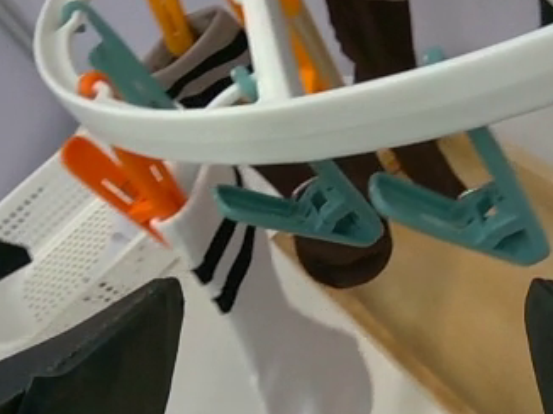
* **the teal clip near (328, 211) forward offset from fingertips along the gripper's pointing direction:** 4.6cm
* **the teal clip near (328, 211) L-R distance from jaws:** left 0.7cm
